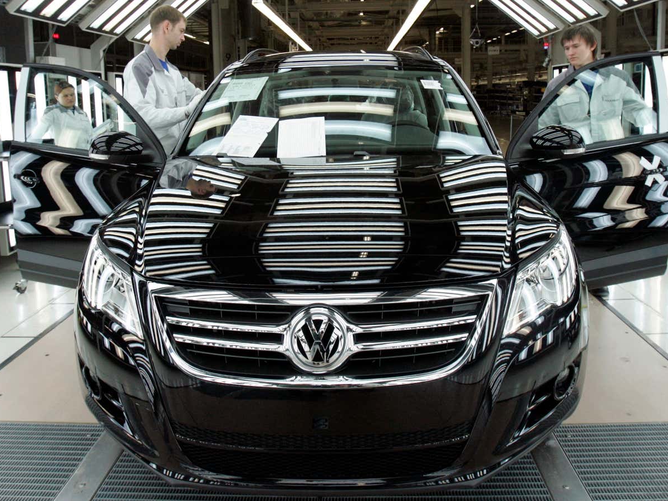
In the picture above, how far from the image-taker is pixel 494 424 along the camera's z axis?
162 cm

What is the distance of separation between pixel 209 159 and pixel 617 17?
627 cm

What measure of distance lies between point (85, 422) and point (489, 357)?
1668mm

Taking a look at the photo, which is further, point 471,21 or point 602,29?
point 471,21

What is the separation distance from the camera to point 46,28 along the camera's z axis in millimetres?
8029

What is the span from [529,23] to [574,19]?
5.61 feet

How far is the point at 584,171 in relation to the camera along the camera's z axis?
9.21 ft

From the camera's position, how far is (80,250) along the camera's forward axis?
301 centimetres

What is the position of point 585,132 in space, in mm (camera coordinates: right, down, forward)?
(1152, -541, 3207)

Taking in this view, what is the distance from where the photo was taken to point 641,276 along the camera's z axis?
2.89m

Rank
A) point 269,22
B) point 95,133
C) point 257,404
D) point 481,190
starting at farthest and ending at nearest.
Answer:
point 269,22
point 95,133
point 481,190
point 257,404

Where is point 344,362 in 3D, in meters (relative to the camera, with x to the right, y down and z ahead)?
(0.02, 0.25, 1.55)

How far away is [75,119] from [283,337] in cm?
243

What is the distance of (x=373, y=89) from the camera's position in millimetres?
2784

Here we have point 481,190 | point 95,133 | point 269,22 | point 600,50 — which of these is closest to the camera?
point 481,190

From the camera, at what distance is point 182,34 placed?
12.6ft

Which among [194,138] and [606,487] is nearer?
[606,487]

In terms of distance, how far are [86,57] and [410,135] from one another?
5210 mm

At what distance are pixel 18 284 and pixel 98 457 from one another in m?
2.43

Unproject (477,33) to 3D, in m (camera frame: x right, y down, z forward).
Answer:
(2.81, -4.24, 13.73)

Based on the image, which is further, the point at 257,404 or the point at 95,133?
the point at 95,133

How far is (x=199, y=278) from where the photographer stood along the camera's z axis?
1.65 m

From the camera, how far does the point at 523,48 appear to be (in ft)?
91.3
